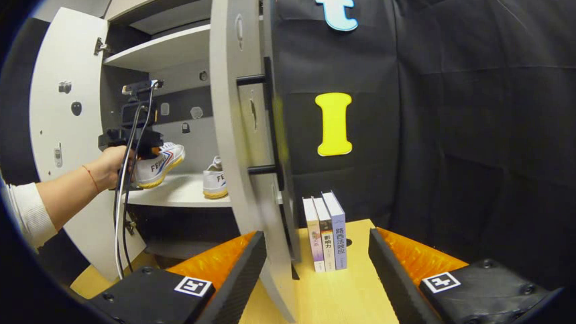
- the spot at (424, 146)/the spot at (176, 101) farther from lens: the spot at (424, 146)
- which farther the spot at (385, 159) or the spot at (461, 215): the spot at (385, 159)
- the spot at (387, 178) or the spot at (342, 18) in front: the spot at (342, 18)
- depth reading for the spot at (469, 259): 572 mm
